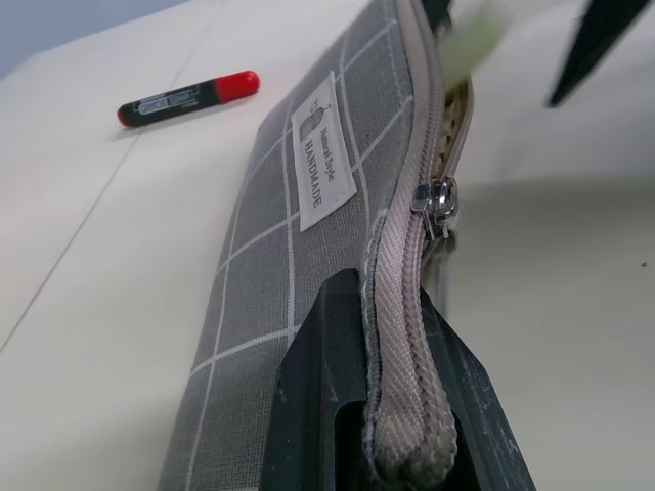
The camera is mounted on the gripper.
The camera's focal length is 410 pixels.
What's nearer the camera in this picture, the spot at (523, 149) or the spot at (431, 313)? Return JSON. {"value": "spot at (431, 313)"}
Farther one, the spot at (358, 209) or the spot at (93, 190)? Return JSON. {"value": "spot at (93, 190)"}
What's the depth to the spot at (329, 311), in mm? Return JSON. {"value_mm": 73}
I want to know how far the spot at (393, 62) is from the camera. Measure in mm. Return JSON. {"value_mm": 126}
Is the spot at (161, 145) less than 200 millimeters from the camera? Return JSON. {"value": false}
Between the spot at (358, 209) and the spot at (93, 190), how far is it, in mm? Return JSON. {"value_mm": 254}
